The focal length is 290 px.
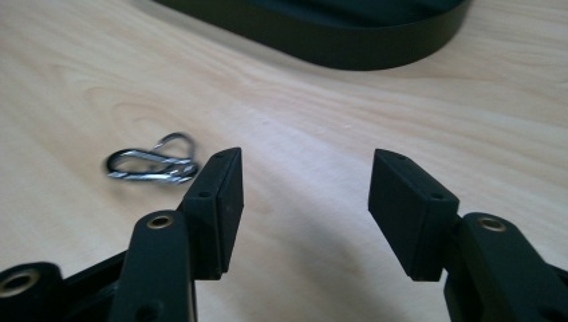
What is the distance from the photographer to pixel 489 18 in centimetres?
19.3

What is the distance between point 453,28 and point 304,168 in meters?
0.131

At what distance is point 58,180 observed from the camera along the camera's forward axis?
0.162 m

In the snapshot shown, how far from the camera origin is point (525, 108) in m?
0.156

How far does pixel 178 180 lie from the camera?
0.143 metres

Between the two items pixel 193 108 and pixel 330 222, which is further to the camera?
pixel 193 108

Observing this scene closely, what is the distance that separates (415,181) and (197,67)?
0.166m

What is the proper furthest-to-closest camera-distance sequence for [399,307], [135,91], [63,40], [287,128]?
[63,40] → [135,91] → [287,128] → [399,307]

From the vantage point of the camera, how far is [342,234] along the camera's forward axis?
0.131 m

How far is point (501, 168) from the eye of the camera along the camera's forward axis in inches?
5.50

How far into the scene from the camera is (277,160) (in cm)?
15.4

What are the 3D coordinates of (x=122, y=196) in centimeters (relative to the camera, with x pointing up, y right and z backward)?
(-1.9, -8.4, -15.2)

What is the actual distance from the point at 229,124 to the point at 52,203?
0.103 meters

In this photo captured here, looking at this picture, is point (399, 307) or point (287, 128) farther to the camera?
point (287, 128)

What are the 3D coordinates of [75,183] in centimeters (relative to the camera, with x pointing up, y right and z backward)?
(-1.2, -11.5, -15.9)

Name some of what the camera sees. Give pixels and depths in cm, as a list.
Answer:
- clip [150, 164]: 15.8 cm

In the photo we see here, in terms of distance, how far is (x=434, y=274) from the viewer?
2.87 inches

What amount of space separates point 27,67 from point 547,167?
1.096 ft
